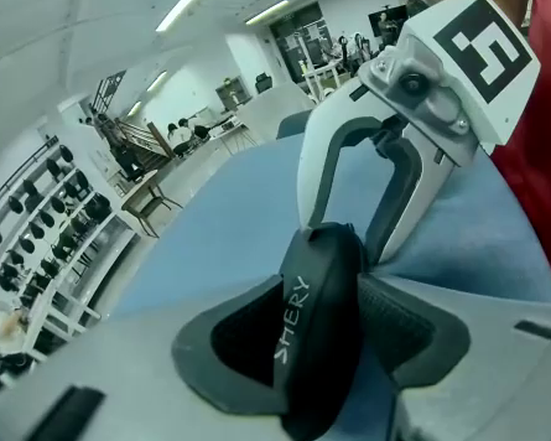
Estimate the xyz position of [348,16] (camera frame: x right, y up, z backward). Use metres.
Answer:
(1.516, 4.975, -2.678)

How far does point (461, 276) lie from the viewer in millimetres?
108

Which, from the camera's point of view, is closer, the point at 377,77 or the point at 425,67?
the point at 425,67

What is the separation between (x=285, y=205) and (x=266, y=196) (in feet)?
0.19

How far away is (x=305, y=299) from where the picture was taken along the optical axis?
106 millimetres

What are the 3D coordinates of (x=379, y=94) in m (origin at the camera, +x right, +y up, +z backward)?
(0.062, 0.077, -0.086)

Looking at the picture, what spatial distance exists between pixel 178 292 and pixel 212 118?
5560 mm

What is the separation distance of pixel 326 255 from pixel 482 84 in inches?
5.52

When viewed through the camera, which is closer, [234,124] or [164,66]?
[234,124]

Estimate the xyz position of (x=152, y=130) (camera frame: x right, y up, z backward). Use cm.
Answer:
(-350.2, 227.5, -454.6)

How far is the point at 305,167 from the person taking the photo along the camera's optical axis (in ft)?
0.38

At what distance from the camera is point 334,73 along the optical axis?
7.967 ft

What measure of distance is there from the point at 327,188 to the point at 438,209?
0.14 meters

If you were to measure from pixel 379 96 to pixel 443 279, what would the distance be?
15.5 centimetres

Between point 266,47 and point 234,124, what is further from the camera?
point 266,47

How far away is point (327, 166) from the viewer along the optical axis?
109mm

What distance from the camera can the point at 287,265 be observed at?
4.75 inches

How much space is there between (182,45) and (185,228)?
508.8cm

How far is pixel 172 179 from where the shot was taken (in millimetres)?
4000

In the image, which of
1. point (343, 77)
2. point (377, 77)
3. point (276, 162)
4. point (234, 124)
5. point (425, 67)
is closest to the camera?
point (425, 67)

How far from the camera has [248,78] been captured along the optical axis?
375.9 centimetres

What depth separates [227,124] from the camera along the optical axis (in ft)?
5.95

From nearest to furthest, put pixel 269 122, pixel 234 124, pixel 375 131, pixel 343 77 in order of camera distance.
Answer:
1. pixel 375 131
2. pixel 269 122
3. pixel 234 124
4. pixel 343 77
